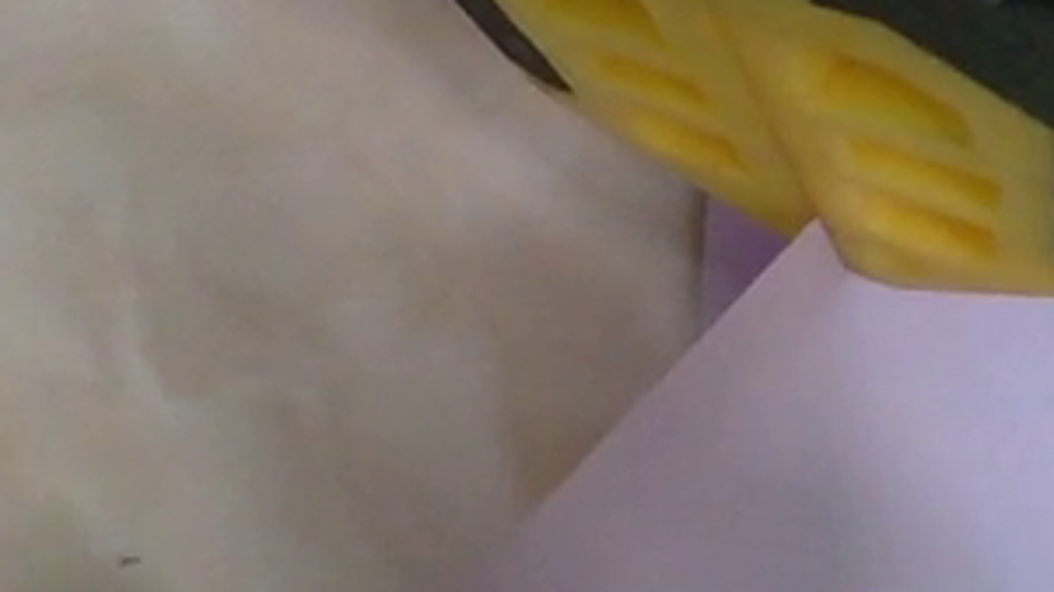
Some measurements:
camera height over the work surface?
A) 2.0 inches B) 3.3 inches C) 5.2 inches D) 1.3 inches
C) 5.2 inches
